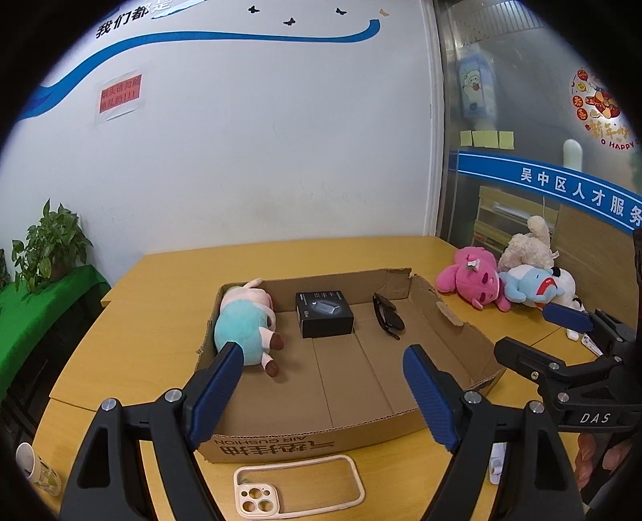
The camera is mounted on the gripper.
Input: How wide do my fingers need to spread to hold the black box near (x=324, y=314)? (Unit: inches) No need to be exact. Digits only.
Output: 4
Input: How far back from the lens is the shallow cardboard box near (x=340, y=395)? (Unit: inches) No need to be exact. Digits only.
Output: 13
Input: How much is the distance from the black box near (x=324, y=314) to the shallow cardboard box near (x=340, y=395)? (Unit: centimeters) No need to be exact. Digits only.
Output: 16
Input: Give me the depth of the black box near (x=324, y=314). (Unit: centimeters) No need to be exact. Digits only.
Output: 46
